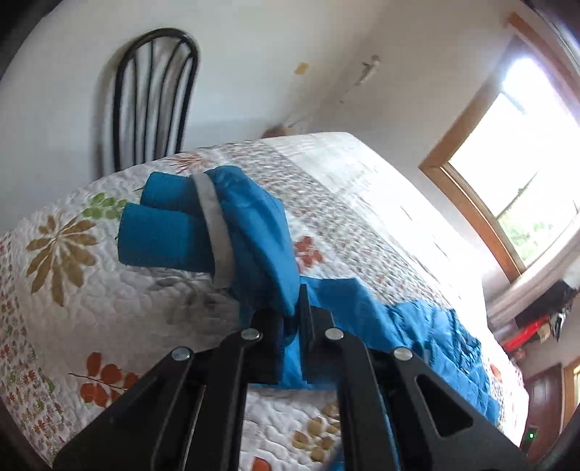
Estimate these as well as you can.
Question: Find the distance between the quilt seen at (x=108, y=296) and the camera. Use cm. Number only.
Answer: 19.7

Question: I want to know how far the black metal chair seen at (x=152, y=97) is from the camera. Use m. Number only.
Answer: 0.573

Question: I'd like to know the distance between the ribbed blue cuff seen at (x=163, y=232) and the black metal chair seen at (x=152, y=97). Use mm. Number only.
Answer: 836

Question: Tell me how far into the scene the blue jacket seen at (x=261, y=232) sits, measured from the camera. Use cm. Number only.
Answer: 9.7

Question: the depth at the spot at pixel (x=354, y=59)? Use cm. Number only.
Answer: 120.5

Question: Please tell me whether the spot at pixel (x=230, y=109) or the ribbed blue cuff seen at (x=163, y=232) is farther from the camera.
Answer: spot at pixel (x=230, y=109)

